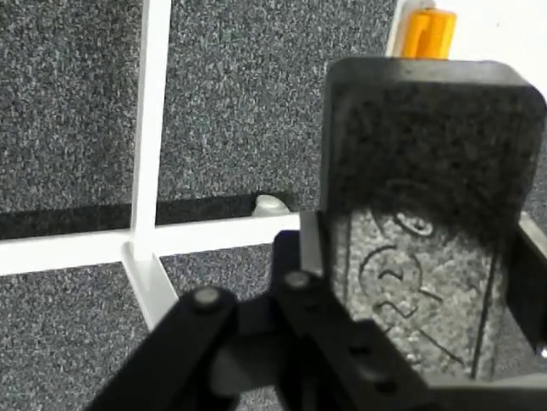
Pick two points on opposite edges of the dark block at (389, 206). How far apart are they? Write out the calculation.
Actual span ~ 5.0 cm
Endpoints: (320, 196), (516, 225)
Span in pixels = sqrt((516 - 320)**2 + (225 - 196)**2) = 198 px
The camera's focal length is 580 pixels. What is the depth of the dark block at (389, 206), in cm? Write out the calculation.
Depth = focal length * actual span / span in pixels = 580 * 5.0 / 198 = 14.6 cm
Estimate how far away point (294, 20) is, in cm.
109.2
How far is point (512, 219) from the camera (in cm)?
14.5
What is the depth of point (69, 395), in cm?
122.1
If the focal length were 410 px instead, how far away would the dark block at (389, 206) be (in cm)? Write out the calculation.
Depth = focal length * actual span / span in pixels = 410 * 5.0 / 198 = 10.4 cm
